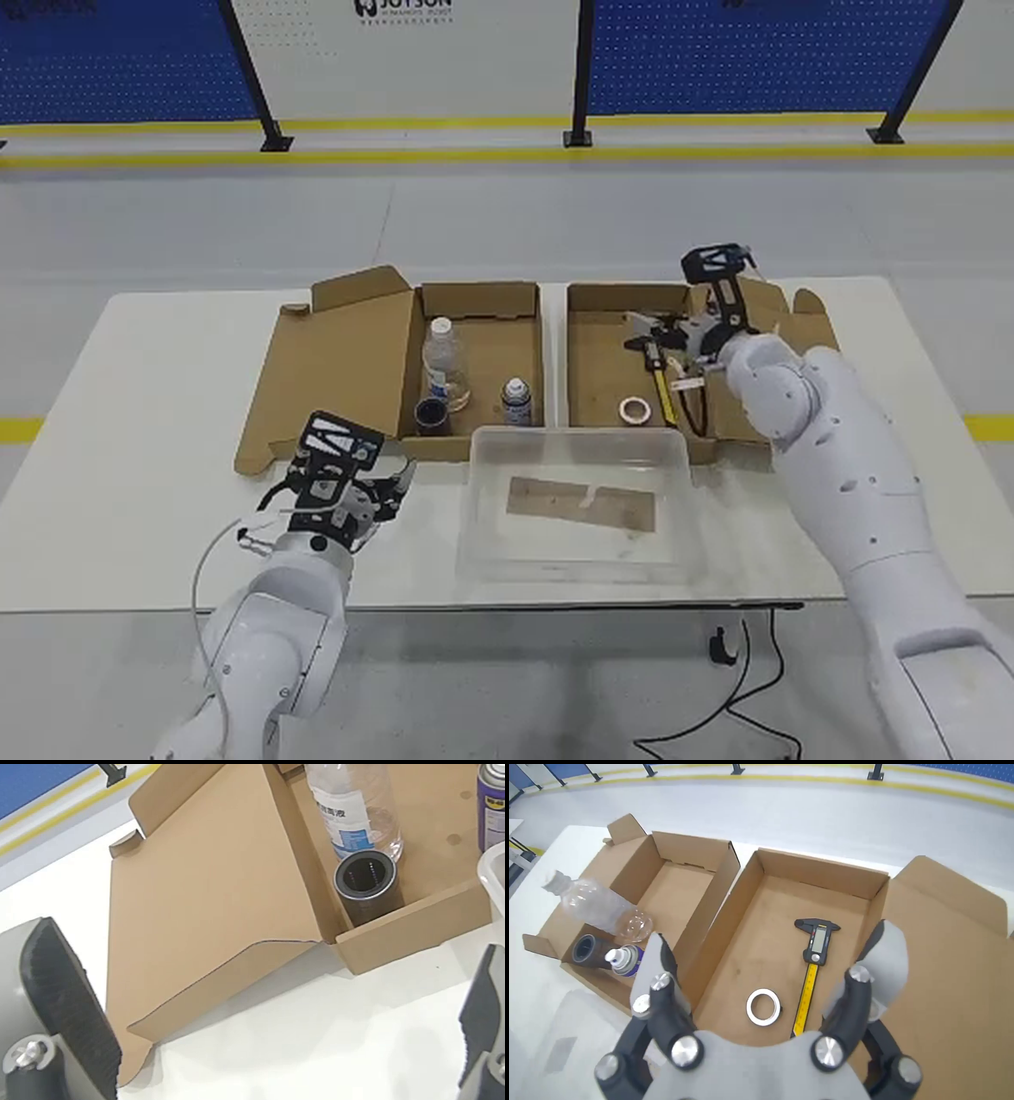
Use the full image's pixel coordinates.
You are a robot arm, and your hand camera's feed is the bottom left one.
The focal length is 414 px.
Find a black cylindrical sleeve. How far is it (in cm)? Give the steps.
Location: (366, 886)
Endpoints: (338, 898), (397, 871)
Size in the image = sqrt((397 - 338)^2 + (898 - 871)^2) = 65 px
Physical size ≈ 5.0 cm
Distance = focal length * physical size / size in the image = 414 * 5.0 / 65 = 31.8 cm
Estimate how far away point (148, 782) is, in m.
0.536
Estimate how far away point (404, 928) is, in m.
0.318
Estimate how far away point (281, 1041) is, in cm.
36.5
